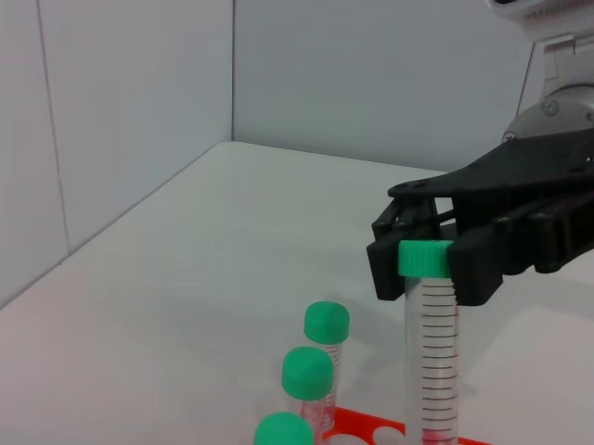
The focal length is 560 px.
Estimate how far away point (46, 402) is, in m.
0.36
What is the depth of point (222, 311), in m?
0.45
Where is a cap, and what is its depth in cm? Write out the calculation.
Pixel: (308, 370)
Opposite edges: (307, 347), (307, 400)
Apparent size = 400 - 347 = 53 px
Actual size ≈ 2.2 cm
Depth = focal length × actual size / apparent size = 560 × 2.2 / 53 = 23.2 cm
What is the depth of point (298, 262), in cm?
52.8
